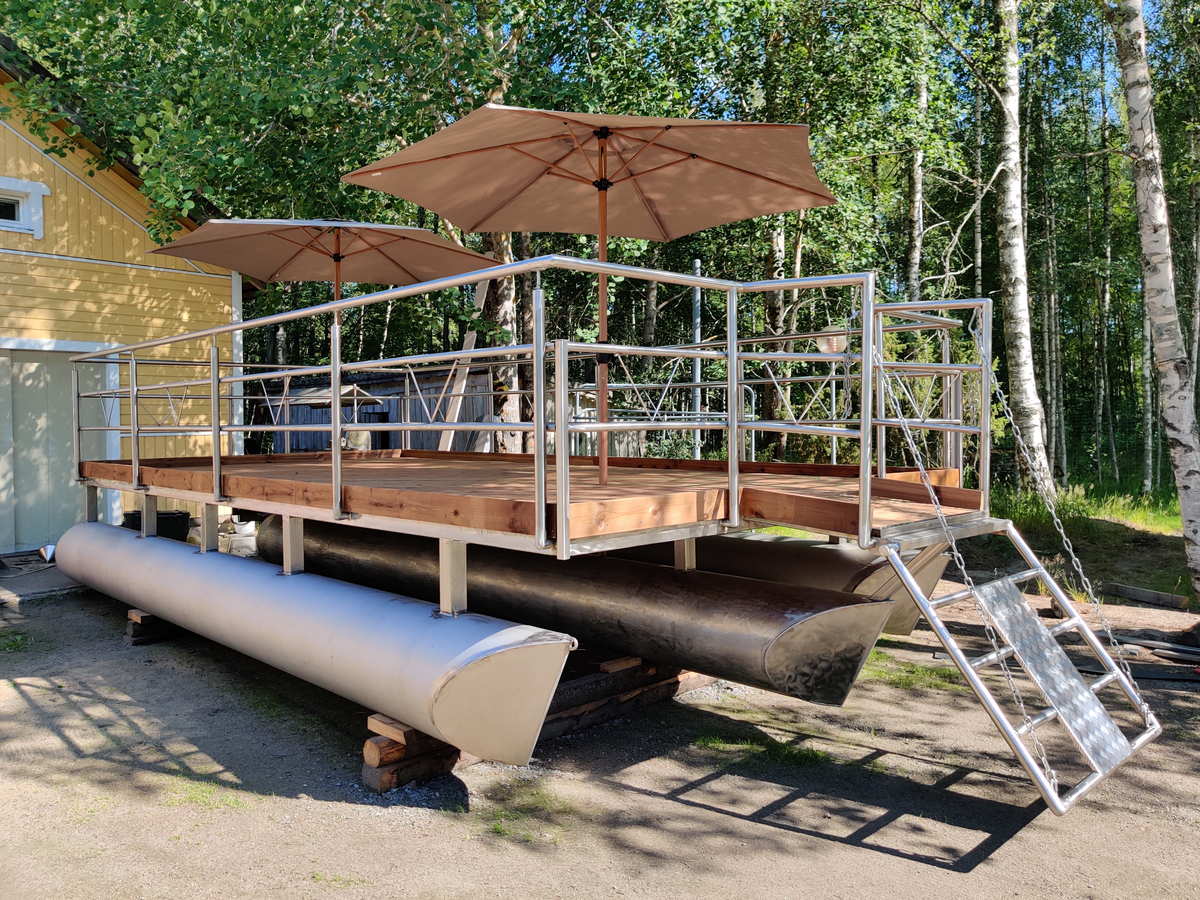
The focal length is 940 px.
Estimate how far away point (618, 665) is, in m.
5.058
